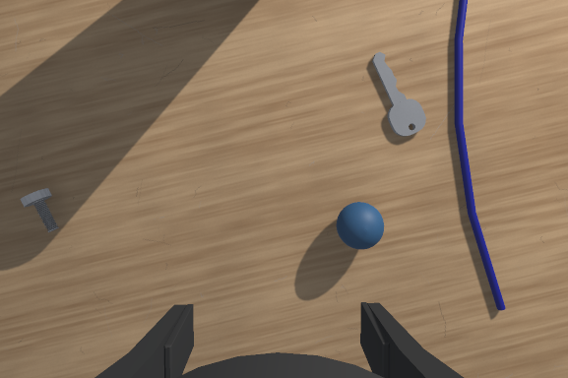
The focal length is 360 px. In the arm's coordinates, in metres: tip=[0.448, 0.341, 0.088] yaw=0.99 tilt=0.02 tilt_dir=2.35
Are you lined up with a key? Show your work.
Key: at (401, 105)
Where the gripper would land: (276, 257)
Offset right in the image ≈ 0.074 m
Offset up in the image ≈ 0.090 m
Image right, in the arm's axes = (cos(yaw), sin(yaw)) = (cos(0.99), sin(0.99)) = (0.549, 0.836)
Image up, in the arm's axes = (-sin(yaw), cos(yaw)) = (-0.836, 0.549)
Move = offset right * image right + offset up * image up = 0.074 * (0.549, 0.836) + 0.090 * (-0.836, 0.549) = (-0.035, 0.111) m
New position = tip + move = (0.448, 0.341) + (-0.035, 0.111) = (0.413, 0.452) m
Distance to move = sqrt((-0.035)^2 + 0.111^2) = 0.116 m
Lined up (within 0.02 m)? 0.116 >= 0.02, so no
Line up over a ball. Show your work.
Ball: at (360, 225)
Where the gripper would land: (276, 257)
Offset right in the image ≈ 0.044 m
Offset up in the image ≈ 0.024 m
Image right, in the arm's axes = (cos(yaw), sin(yaw)) = (cos(0.99), sin(0.99)) = (0.549, 0.836)
Image up, in the arm's axes = (-sin(yaw), cos(yaw)) = (-0.836, 0.549)
Move = offset right * image right + offset up * image up = 0.044 * (0.549, 0.836) + 0.024 * (-0.836, 0.549) = (0.004, 0.050) m
New position = tip + move = (0.448, 0.341) + (0.004, 0.050) = (0.452, 0.391) m
Distance to move = sqrt(0.004^2 + 0.050^2) = 0.050 m
Lined up to begin with (within 0.02 m)? 0.050 >= 0.02, so no
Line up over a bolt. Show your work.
Bolt: at (41, 207)
Where the gripper would land: (276, 257)
Offset right in the image ≈ -0.133 m
Offset up in the image ≈ 0.031 m
Image right, in the arm's axes = (cos(yaw), sin(yaw)) = (cos(0.99), sin(0.99)) = (0.549, 0.836)
Image up, in the arm's axes = (-sin(yaw), cos(yaw)) = (-0.836, 0.549)
Move = offset right * image right + offset up * image up = -0.133 * (0.549, 0.836) + 0.031 * (-0.836, 0.549) = (-0.099, -0.094) m
New position = tip + move = (0.448, 0.341) + (-0.099, -0.094) = (0.349, 0.247) m
Distance to move = sqrt((-0.099)^2 + (-0.094)^2) = 0.137 m
Lined up to begin with (within 0.02 m)? 0.137 >= 0.02, so no
